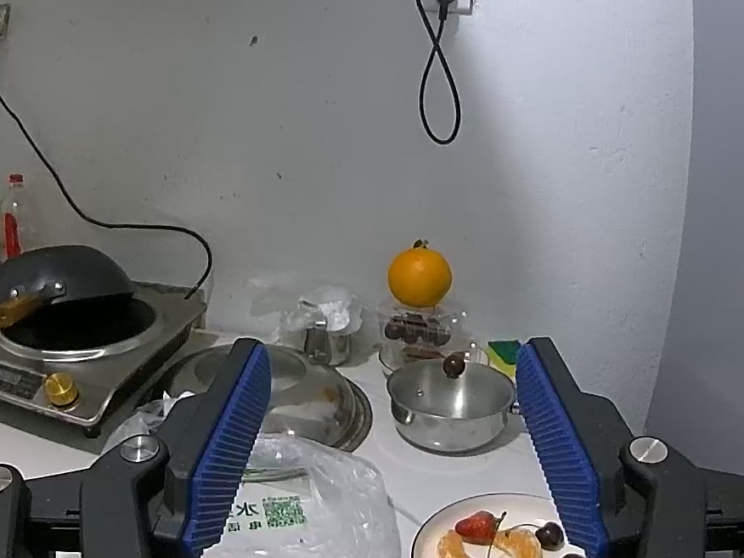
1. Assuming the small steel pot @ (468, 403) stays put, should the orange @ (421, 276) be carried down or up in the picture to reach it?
down
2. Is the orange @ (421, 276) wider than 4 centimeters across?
yes
